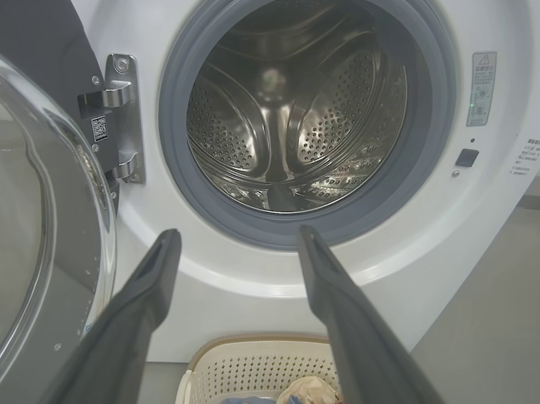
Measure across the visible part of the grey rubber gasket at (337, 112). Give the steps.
Physical span: about 32.2 cm
Edge pixels: (159, 112), (453, 112)
Span in pixels = 453 - 159 = 294 px
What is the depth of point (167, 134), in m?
0.318
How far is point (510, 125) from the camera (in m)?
0.322
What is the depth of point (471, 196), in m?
0.371
